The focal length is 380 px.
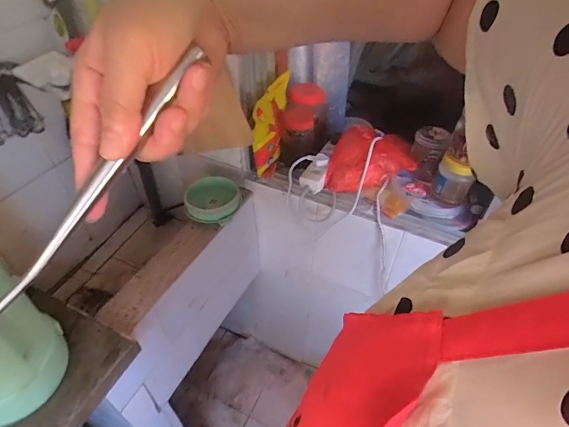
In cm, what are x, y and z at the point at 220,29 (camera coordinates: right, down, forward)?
(-3.9, -11.3, 23.2)

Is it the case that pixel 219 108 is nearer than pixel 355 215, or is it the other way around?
pixel 219 108

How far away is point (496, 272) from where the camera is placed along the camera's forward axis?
215mm

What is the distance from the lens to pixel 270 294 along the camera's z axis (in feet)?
4.137

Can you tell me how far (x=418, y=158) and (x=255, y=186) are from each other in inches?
15.00

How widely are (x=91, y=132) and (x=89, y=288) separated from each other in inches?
36.80

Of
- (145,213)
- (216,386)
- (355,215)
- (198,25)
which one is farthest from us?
(216,386)

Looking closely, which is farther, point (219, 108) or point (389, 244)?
point (389, 244)

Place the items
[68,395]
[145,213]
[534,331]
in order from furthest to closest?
[145,213], [68,395], [534,331]

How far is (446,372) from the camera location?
207mm

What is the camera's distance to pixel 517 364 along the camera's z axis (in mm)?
180

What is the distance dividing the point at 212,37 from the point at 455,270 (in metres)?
0.210

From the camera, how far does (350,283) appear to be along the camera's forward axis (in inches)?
40.34

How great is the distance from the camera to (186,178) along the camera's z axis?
39.36 inches

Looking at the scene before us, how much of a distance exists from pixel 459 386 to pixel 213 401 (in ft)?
4.475

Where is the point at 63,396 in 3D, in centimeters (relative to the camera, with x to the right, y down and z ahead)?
(-33.7, 27.8, 57.6)

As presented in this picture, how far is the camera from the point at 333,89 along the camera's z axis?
1.070 m

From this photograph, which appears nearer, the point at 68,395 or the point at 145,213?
the point at 68,395

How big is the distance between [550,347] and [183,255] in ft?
2.324

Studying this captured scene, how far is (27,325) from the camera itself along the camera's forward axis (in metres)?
0.515

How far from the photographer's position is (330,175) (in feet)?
2.806

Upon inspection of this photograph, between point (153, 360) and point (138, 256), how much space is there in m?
0.410

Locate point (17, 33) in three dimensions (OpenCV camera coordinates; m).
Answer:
(-0.514, -0.345, 0.727)
